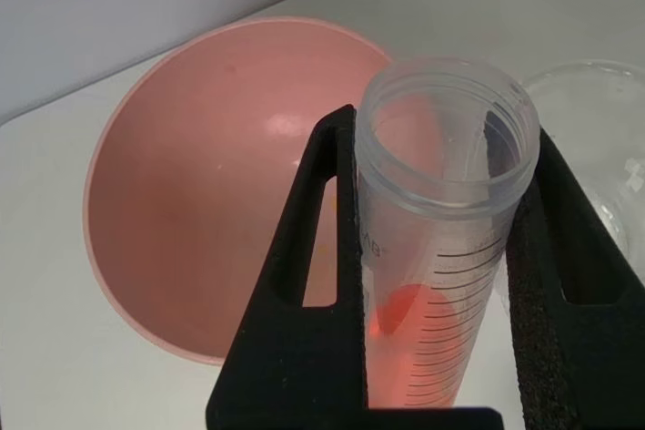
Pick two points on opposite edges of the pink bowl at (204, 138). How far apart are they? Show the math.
True size ≈ 14.1 cm
Edges: (123, 316), (289, 18)
Size in pixels = √((289 - 123)² + (316 - 18)²) = 341 px
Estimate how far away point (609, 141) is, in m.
0.238
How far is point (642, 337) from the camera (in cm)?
7.2
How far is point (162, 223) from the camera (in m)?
0.275
